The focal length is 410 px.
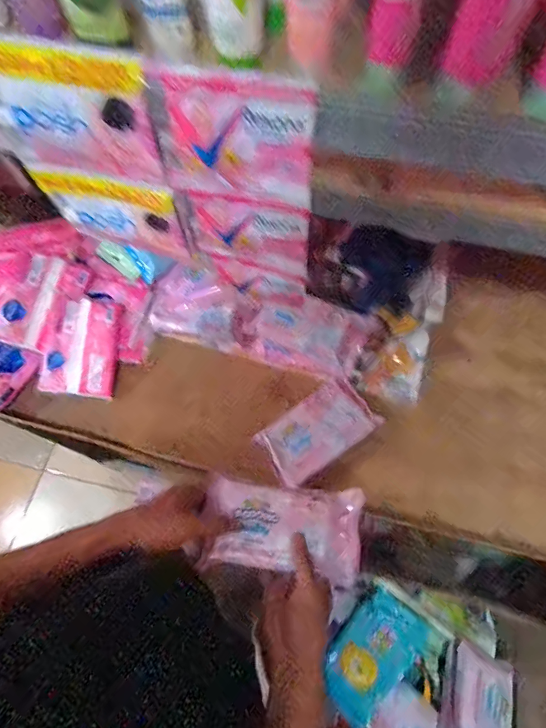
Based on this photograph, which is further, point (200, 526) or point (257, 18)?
point (200, 526)

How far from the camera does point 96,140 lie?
0.989ft

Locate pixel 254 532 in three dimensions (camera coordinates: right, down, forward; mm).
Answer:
(-21, 194, 477)

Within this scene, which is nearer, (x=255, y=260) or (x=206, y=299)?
(x=255, y=260)

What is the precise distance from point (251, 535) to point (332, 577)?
0.102m

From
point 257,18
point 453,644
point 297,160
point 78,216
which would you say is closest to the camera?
point 297,160

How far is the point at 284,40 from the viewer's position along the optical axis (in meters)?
0.322

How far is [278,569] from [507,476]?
1.372ft

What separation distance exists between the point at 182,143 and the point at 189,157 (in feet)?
0.038

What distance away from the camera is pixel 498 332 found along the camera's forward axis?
0.727 metres

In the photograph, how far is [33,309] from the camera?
0.662 metres

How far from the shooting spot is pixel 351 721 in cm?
61.5

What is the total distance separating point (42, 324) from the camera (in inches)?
26.39

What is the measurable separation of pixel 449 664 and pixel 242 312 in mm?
631

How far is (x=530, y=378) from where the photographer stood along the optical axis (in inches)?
27.67

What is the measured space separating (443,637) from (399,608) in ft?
0.242

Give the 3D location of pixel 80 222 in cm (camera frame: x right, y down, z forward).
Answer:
(-18.8, -13.9, 40.5)

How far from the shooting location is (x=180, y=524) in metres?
0.469

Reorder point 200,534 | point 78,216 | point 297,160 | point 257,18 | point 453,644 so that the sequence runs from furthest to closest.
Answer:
point 453,644, point 200,534, point 78,216, point 257,18, point 297,160

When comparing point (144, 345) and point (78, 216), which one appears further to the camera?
point (144, 345)

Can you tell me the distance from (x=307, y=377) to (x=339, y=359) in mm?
59

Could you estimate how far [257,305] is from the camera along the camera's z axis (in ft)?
2.226

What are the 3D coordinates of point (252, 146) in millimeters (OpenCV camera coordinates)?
(-14, -146, 277)
